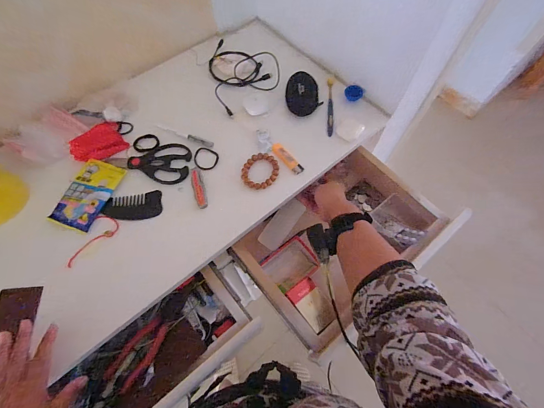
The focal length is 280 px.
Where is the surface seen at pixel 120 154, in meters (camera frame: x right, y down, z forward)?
(-0.316, -0.104, 0.590)

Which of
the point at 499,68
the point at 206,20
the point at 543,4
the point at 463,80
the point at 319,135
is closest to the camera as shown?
the point at 319,135

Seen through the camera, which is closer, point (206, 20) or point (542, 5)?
point (206, 20)

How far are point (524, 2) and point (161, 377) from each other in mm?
2318

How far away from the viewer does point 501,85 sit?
1.817 meters

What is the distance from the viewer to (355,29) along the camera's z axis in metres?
0.639

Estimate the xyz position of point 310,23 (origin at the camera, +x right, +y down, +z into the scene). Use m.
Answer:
(0.096, -0.443, 0.692)

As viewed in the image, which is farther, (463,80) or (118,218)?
(463,80)

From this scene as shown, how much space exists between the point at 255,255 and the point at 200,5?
0.616 meters

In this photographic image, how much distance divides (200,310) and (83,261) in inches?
8.93

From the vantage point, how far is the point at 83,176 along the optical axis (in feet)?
1.860

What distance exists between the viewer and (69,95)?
0.616m

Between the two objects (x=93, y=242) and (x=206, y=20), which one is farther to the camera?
(x=206, y=20)

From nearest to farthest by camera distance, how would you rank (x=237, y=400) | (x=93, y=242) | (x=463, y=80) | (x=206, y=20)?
(x=237, y=400), (x=93, y=242), (x=206, y=20), (x=463, y=80)

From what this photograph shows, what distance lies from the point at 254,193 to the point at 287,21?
1.571ft

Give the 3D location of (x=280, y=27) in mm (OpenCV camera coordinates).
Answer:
(22, -457, 729)

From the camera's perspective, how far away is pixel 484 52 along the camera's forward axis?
1810mm

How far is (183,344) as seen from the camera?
0.509 meters

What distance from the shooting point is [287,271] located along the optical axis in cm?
61.5

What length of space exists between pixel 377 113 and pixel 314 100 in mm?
142

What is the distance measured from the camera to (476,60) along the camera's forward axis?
73.59 inches

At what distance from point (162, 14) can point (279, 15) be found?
28.3 centimetres

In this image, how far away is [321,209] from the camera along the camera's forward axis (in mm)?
551
